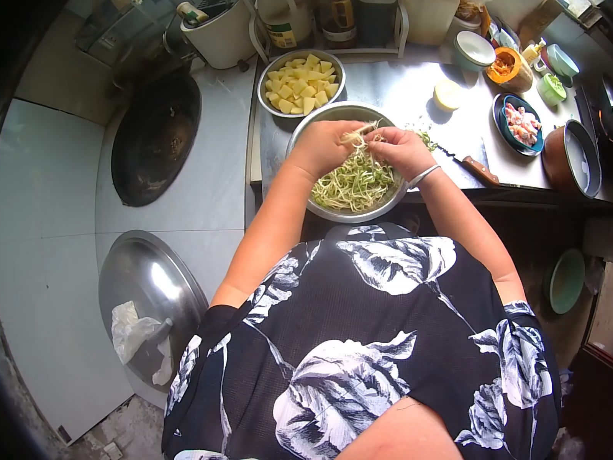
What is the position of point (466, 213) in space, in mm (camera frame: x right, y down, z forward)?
(225, -26, 279)

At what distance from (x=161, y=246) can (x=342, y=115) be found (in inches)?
22.65

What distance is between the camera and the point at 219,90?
55.4 cm

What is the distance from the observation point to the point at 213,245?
1.886 feet

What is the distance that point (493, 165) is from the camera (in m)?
0.46

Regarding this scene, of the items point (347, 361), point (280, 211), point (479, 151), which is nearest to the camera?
point (347, 361)

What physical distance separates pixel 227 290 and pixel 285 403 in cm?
15.8

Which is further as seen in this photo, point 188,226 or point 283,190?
point 188,226

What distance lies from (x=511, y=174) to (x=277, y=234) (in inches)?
24.51

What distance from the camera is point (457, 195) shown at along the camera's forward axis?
288mm

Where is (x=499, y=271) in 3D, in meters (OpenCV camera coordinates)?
(0.267, 0.056, 0.244)

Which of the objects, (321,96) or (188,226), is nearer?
(321,96)

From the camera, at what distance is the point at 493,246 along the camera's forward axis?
256 millimetres

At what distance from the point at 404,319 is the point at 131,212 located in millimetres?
814

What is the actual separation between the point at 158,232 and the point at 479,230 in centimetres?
74.9

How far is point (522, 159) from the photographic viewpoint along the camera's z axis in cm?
43.5

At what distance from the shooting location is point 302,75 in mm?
484

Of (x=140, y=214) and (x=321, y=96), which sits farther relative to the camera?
(x=140, y=214)

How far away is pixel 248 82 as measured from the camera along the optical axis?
544 millimetres

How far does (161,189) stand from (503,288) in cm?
80.3

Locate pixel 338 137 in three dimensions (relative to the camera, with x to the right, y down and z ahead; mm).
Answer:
(42, -129, 308)

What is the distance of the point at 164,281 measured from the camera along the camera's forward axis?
586 mm

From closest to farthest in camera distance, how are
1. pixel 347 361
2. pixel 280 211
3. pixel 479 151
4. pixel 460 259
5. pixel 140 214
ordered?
pixel 347 361, pixel 460 259, pixel 280 211, pixel 479 151, pixel 140 214
